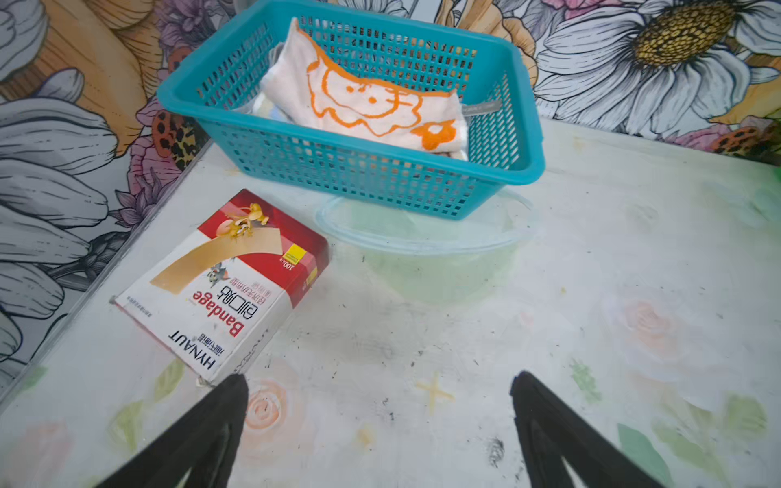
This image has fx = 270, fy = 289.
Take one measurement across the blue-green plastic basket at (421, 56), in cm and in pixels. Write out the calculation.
Real size ≈ 35.9 cm
Opposite edges: (177, 68), (541, 141)
Size in pixels = √((541 - 177)² + (141 - 68)²) = 371 px
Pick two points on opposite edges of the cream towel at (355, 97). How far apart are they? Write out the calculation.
Real size ≈ 23.2 cm
Opposite edges: (276, 62), (464, 147)
Size in pixels = √((464 - 276)² + (147 - 62)²) = 206 px
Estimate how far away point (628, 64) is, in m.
0.420
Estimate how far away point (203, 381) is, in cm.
18.9
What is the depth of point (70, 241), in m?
0.265
